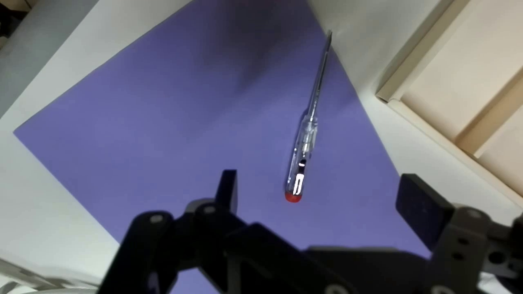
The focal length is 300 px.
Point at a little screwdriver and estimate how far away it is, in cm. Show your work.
Position in the image: (303, 151)
Edges: (289, 201), (332, 34)
Size in pixels = √((332 - 289)² + (201 - 34)²) = 172 px
Actual size ≈ 14.0 cm
Depth = focal length · actual size / size in pixels = 300 · 14.0 / 172 = 24.4 cm
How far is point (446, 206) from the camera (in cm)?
12.5
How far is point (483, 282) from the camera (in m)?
0.31
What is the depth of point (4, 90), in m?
0.24
